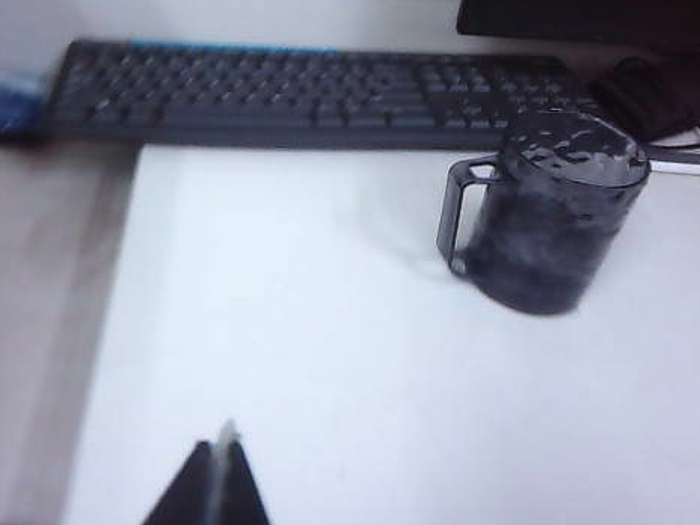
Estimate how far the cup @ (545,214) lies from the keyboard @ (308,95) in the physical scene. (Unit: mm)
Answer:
222
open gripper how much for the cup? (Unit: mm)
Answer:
91
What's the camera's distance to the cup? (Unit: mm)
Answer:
376
